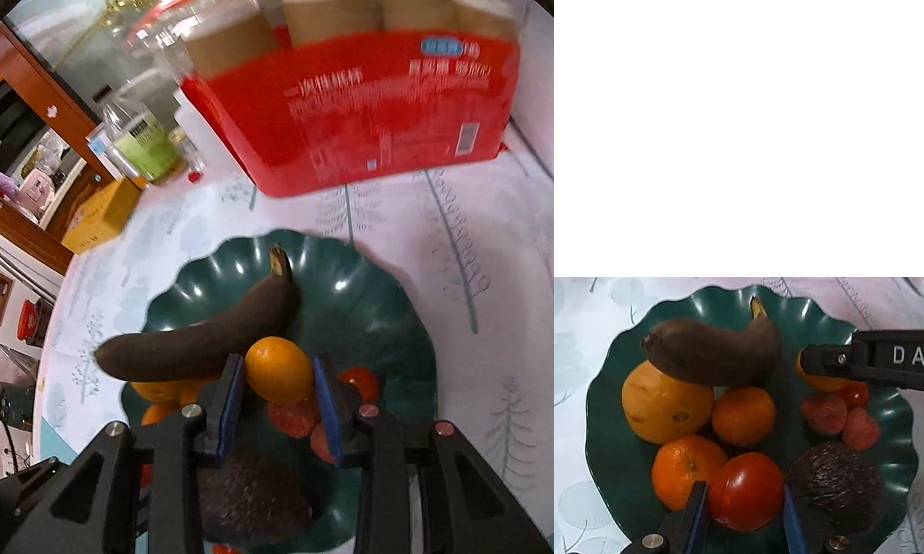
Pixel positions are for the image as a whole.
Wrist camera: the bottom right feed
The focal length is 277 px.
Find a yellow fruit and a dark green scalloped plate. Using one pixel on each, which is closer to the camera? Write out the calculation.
Yellow fruit: at (665, 406), depth ≈ 14.3 cm
Dark green scalloped plate: at (809, 323), depth ≈ 23.2 cm
Comparison: 14.3 < 23.2
Closer to the camera: yellow fruit
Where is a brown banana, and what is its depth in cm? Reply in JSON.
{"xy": [711, 353], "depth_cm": 12.4}
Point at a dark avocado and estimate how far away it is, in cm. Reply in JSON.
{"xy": [838, 486], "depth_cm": 12.8}
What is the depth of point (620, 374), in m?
0.18
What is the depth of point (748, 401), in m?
0.16
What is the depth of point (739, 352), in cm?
14.3
